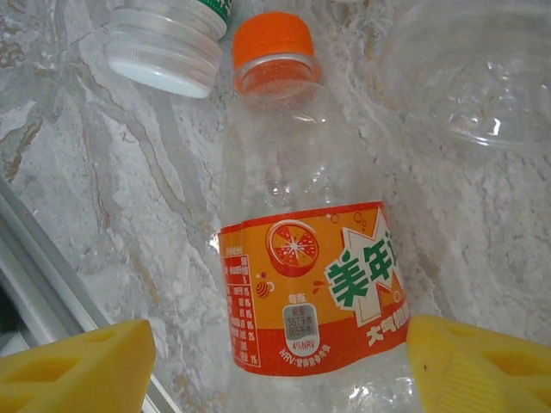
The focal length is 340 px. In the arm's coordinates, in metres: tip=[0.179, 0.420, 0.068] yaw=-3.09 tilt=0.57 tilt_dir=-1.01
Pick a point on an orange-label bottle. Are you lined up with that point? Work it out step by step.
Orange-label bottle: pixel (318, 305)
Going straight down, the gripper lands at: (280, 334)
Offset right in the picture: about 0.012 m
Offset up in the picture: about 0.009 m
Picture right, in the arm's axes = (cos(yaw), sin(yaw)) = (cos(-3.09), sin(-3.09)) = (-0.999, -0.052)
Picture up, in the arm's axes = (-sin(yaw), cos(yaw)) = (0.052, -0.999)
Move = offset right * picture right + offset up * picture up = 0.012 * (-0.999, -0.052) + 0.009 * (0.052, -0.999) = (-0.012, -0.010) m
Target = tip + move = (0.179, 0.420) + (-0.012, -0.010) = (0.167, 0.410) m
Length of the move = sqrt((-0.012)^2 + (-0.010)^2) = 0.016 m
Lined up (within 0.02 m)? 0.016 < 0.02, so yes
